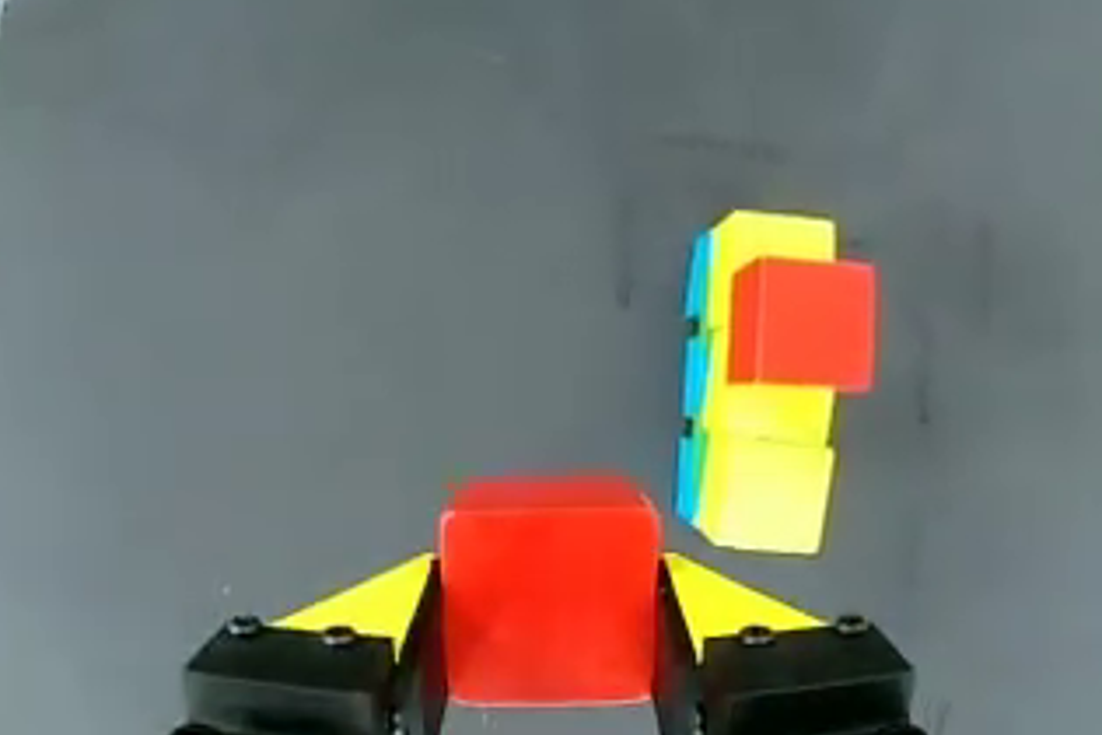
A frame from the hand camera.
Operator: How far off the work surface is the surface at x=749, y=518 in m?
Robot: 0.089
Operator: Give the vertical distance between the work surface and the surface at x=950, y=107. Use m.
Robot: 0.000
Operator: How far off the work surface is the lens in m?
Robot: 0.282
